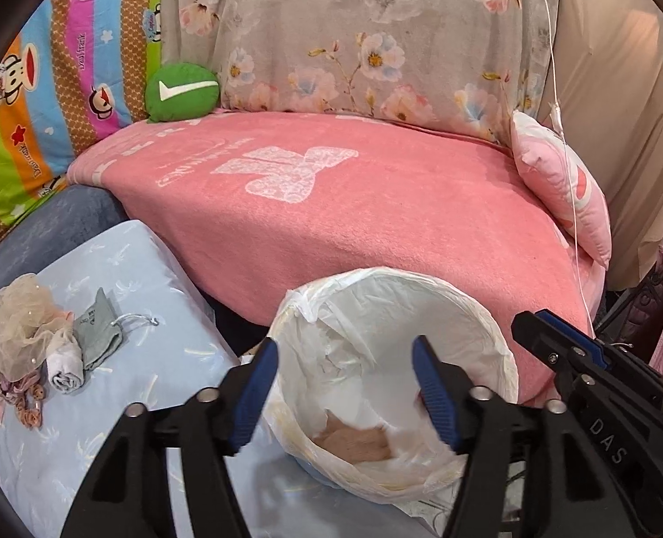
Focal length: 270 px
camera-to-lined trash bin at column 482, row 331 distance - 26.7 centimeters
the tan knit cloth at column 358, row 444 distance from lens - 30.0 centimeters
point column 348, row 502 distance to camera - 14.7 centimeters
